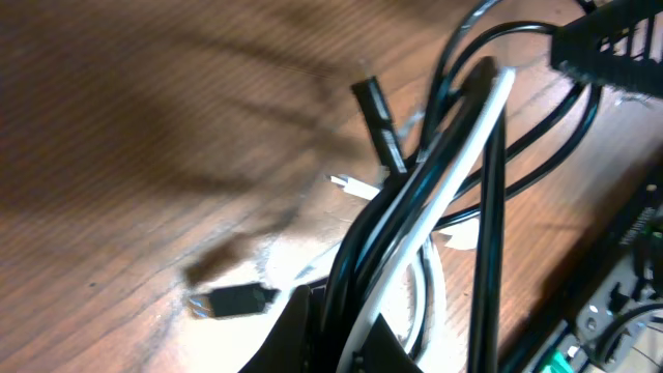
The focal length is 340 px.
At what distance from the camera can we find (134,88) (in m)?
0.163

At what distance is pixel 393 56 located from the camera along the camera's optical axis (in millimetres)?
212

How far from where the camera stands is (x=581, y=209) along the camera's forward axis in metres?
0.283

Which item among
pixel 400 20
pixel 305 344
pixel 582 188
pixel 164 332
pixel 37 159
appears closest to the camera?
pixel 305 344

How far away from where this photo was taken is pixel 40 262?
0.506 feet

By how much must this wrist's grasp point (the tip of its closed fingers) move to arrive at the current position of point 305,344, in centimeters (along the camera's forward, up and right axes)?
(-2.8, 0.2, -0.5)

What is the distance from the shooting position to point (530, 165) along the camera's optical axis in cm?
25.8

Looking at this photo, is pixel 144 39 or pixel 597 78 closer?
pixel 597 78

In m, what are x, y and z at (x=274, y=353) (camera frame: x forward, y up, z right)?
(0.060, -0.030, -0.011)

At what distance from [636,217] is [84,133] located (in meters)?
0.399

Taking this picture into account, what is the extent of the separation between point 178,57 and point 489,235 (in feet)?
0.540

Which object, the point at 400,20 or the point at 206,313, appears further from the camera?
the point at 400,20

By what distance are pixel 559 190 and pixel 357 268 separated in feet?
0.859

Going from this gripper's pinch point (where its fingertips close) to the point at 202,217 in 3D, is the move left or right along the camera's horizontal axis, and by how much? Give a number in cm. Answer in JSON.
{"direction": "left", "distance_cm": 6.9}

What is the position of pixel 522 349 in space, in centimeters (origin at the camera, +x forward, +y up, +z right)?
(25.5, -12.5, 14.5)

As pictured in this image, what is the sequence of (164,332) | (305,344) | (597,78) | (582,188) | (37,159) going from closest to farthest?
(305,344) → (597,78) → (37,159) → (164,332) → (582,188)

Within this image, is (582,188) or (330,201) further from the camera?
(582,188)

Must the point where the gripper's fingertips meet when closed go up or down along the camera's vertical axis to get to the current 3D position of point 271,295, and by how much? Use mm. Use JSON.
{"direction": "down", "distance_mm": 29}

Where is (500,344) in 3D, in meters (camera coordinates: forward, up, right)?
(0.257, -0.121, 0.128)

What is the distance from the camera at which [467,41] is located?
0.232 meters

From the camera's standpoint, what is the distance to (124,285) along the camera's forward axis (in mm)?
167

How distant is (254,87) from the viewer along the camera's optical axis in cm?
18.3

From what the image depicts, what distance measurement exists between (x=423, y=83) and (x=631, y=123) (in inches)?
8.84

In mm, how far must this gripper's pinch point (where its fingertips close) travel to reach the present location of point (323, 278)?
111

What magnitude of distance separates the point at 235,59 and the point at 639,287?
33.5cm

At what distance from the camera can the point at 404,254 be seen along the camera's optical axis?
78 millimetres

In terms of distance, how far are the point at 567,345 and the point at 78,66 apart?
1.170 ft
